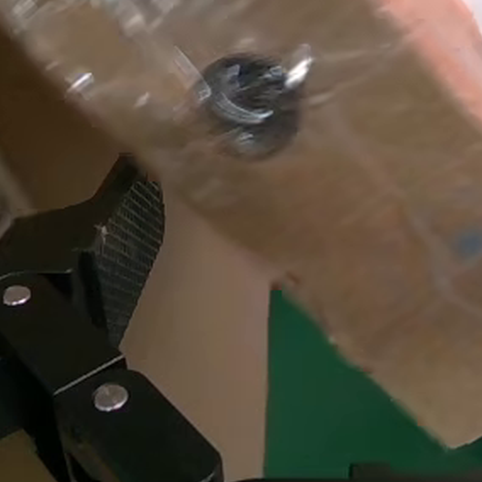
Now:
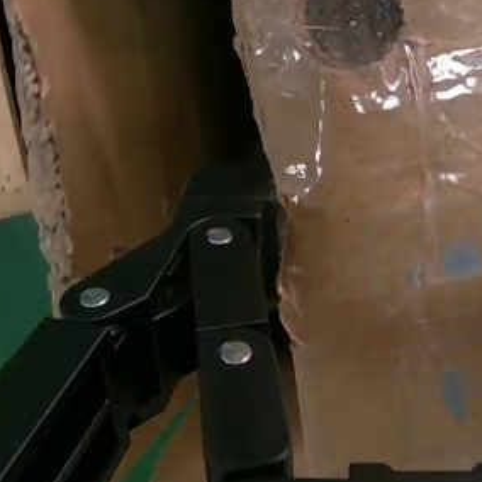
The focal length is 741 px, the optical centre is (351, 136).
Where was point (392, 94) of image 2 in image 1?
moved
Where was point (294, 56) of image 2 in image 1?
moved
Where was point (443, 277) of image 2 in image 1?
moved
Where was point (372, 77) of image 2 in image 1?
moved
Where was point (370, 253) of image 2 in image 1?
moved
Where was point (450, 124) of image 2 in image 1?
moved
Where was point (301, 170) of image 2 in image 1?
moved
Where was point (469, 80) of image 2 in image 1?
moved
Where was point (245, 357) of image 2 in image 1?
on the gripper
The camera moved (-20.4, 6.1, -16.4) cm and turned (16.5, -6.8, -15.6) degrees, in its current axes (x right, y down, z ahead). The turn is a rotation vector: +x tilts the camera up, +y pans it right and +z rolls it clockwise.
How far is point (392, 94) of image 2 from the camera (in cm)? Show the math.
Match in image 1: it moved, so can't triangulate
Estimated depth: about 13.6 cm
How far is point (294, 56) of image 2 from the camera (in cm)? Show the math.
Match in image 1: it moved, so can't triangulate
Estimated depth: about 13.6 cm
